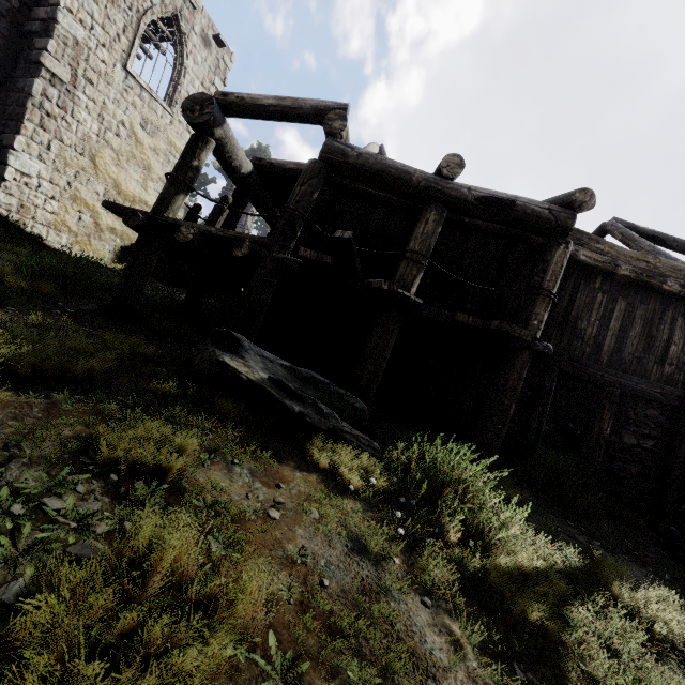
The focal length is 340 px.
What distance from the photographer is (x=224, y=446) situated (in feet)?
11.1

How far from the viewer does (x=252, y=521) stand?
263cm

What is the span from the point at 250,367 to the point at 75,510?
8.56 ft

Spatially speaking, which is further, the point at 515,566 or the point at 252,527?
the point at 515,566

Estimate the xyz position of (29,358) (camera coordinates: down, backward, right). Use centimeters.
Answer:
(15, -324, -297)

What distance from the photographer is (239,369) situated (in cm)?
439

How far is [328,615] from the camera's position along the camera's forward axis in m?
2.12

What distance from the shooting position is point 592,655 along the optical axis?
2752 millimetres

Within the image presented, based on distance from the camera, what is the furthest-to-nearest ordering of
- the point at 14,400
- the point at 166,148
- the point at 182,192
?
the point at 166,148 > the point at 182,192 > the point at 14,400

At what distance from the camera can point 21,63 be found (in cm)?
952

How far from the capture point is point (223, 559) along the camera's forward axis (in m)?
2.20

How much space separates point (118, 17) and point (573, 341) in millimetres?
16252

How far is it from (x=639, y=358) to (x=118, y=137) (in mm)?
16644

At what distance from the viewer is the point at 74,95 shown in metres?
10.2

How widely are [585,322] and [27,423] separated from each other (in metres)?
9.83

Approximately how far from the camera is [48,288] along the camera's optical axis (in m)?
5.70

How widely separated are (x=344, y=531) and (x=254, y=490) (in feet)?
2.79

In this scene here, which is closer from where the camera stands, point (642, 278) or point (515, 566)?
point (515, 566)

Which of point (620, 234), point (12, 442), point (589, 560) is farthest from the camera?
point (620, 234)

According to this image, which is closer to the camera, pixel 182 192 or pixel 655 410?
pixel 182 192

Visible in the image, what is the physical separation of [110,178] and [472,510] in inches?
564

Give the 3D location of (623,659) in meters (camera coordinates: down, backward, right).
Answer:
(2.52, -2.72, 2.23)

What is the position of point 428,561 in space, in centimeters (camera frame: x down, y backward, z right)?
(185, -290, 73)
